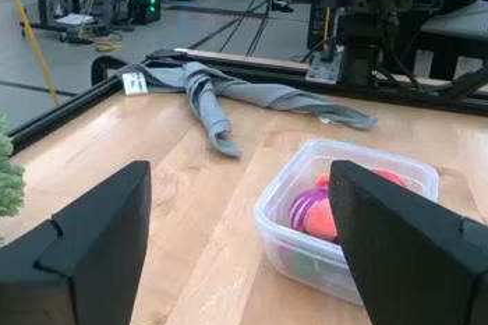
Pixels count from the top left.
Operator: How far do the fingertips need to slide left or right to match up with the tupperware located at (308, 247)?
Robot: 6.2 cm to the right.
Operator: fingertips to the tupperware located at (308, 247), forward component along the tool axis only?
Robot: ~16.1 cm.
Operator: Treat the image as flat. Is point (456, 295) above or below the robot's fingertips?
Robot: Below.
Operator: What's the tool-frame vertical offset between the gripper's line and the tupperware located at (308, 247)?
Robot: 14.1 cm down.
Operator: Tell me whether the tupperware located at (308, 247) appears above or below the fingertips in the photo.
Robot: Below.
